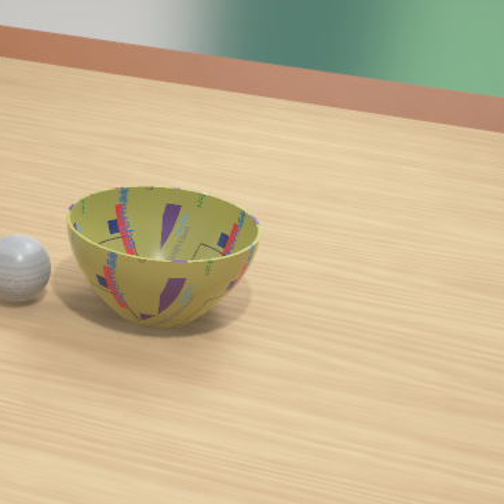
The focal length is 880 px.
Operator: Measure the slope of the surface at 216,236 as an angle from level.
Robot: 67 degrees
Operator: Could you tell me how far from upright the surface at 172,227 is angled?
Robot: 25 degrees
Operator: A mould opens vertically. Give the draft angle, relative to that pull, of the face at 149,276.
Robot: 12 degrees
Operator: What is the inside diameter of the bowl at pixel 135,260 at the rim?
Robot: 5.1 inches
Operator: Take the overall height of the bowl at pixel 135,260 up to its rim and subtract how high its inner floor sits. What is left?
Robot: 2.5 inches
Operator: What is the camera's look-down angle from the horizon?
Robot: 24 degrees
